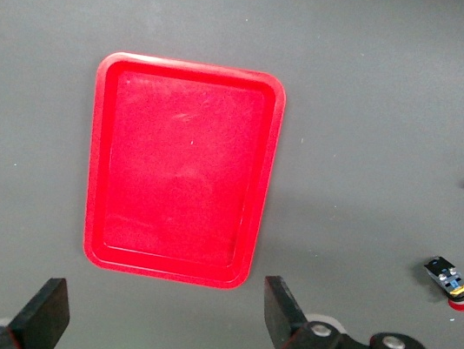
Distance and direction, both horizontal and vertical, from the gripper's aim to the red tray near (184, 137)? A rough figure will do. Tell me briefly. It needs 0 centimeters right and 8 centimeters up.
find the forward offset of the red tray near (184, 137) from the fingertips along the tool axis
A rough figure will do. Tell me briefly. About 35 centimeters, forward only.
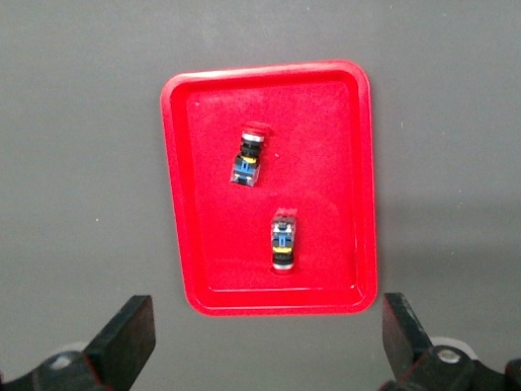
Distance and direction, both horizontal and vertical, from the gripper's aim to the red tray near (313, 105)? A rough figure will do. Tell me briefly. It needs 3 centimeters right and 12 centimeters up.
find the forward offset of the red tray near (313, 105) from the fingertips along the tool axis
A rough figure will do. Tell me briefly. About 36 centimeters, forward only.
